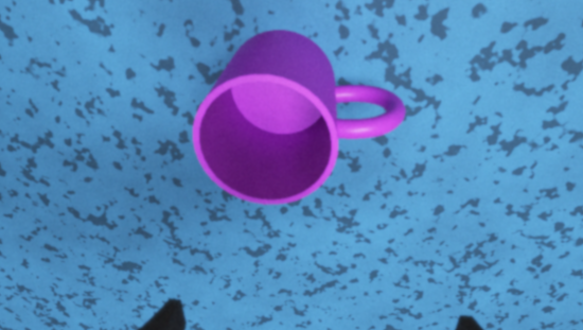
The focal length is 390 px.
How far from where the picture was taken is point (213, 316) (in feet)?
1.285

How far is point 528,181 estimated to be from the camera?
283mm

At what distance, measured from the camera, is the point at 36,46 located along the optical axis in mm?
261

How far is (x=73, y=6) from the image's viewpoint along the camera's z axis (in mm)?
246

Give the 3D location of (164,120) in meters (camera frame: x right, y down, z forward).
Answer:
(-0.088, -0.030, 0.281)

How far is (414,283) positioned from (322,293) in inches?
3.34

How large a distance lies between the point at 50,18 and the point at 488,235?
34.4 cm

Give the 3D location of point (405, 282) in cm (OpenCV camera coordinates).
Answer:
(10.3, 10.7, 34.6)

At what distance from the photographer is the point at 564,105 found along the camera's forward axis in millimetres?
253

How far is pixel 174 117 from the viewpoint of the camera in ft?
0.915

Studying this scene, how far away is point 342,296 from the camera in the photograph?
1.188ft

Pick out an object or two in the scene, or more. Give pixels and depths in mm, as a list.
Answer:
- mug (279, 122): 270 mm

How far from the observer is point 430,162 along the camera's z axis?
282 millimetres
